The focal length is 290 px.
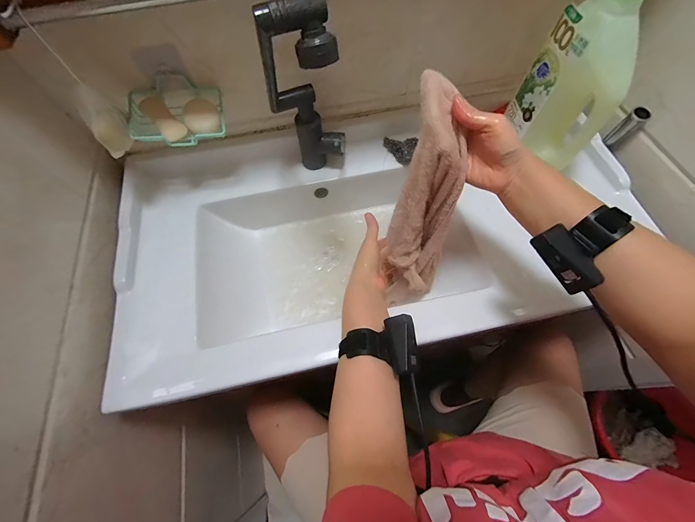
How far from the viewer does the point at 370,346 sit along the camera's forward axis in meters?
0.364

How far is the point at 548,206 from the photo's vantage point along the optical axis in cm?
32.8

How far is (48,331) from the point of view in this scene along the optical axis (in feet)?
1.226

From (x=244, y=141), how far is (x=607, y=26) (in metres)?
0.589

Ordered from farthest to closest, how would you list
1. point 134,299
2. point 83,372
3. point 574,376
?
point 574,376
point 134,299
point 83,372

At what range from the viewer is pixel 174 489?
0.545 meters

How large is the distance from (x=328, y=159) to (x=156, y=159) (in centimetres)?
34.3

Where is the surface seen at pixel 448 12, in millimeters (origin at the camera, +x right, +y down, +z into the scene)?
(162, -397, 470)

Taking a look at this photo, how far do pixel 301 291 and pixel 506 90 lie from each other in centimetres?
58.9

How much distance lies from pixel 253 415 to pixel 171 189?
478mm

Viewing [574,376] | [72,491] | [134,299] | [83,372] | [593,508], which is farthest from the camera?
[574,376]

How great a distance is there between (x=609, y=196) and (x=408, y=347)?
1.676ft

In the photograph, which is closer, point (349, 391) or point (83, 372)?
point (349, 391)

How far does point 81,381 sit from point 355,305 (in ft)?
1.254

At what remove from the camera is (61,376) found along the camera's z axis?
14.75 inches

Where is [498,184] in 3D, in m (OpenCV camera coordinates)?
(0.184, -0.092, 0.357)

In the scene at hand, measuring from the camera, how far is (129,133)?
446 millimetres

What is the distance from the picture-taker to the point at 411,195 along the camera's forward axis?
408 millimetres

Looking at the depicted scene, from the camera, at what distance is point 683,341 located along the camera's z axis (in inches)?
10.04

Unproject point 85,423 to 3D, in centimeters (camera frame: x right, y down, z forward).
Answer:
(-34.7, 21.5, 39.0)

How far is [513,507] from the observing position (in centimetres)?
28.6

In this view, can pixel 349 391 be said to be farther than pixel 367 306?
No

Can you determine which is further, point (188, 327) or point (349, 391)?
point (188, 327)
